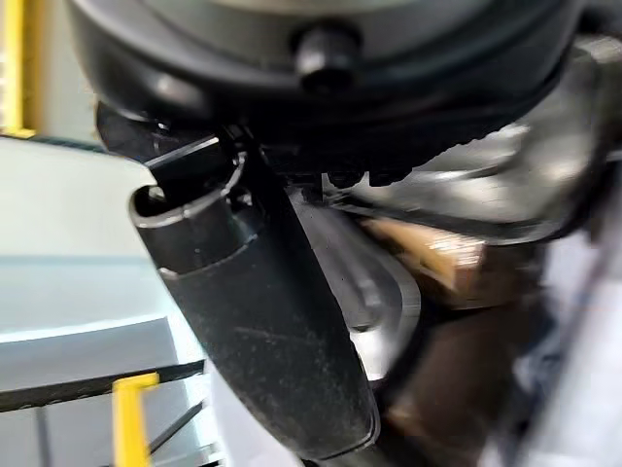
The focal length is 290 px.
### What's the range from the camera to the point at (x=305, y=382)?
Around 75 mm.

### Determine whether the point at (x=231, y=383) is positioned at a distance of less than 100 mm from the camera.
Yes.

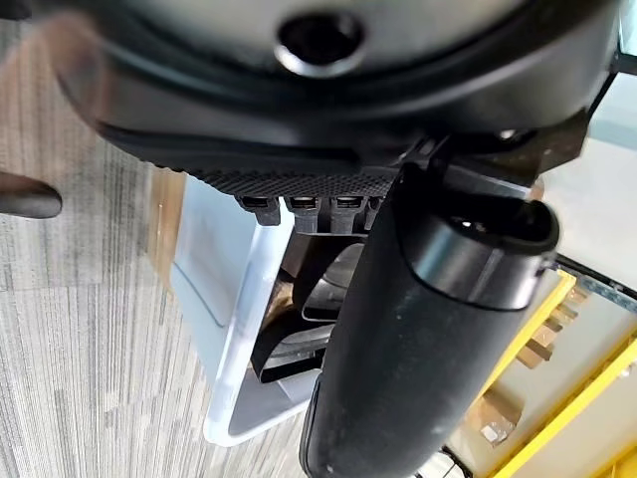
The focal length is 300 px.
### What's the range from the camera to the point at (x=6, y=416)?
Around 662 mm.

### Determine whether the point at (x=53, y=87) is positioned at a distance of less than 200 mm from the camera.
No.

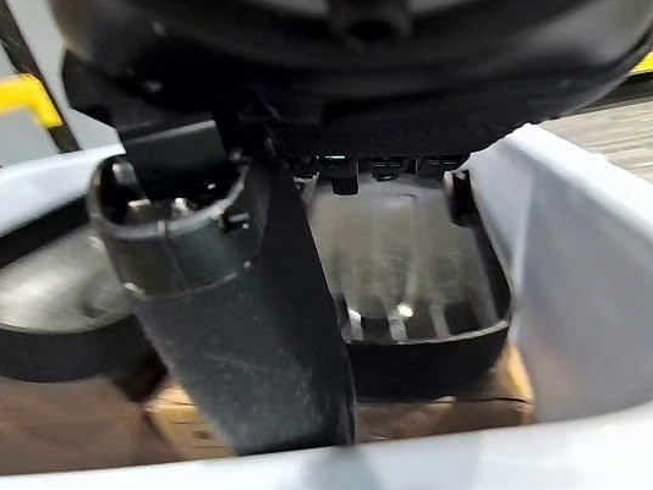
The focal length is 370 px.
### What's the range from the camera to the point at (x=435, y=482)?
Around 65 mm.

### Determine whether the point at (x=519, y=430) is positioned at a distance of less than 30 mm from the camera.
No.

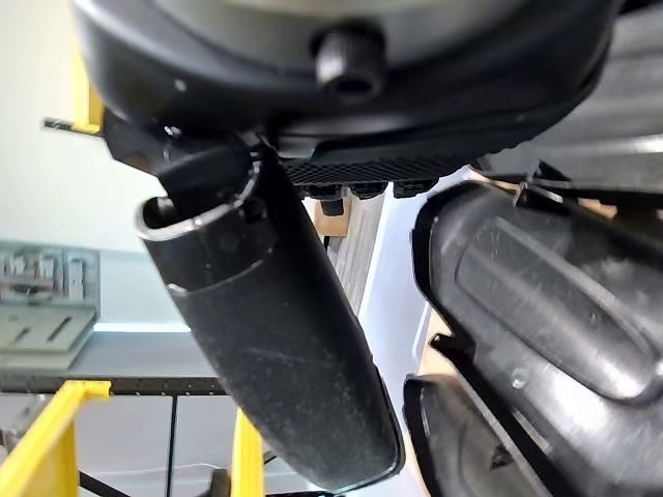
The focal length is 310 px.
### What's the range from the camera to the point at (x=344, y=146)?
Around 61 mm.

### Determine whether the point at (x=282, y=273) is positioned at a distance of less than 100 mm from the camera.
Yes.

